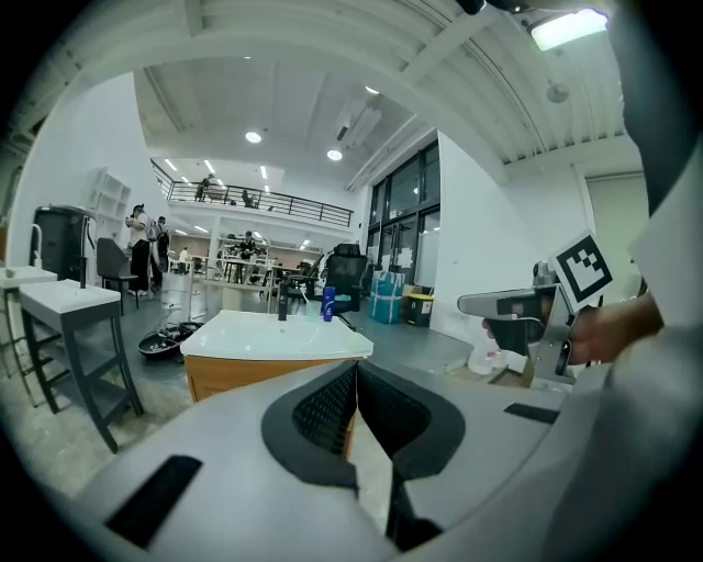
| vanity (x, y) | (x=276, y=335) |
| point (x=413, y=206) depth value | 3.82 metres. |
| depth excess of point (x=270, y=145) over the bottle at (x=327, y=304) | 3.68 metres. |
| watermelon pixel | Not in frame. |
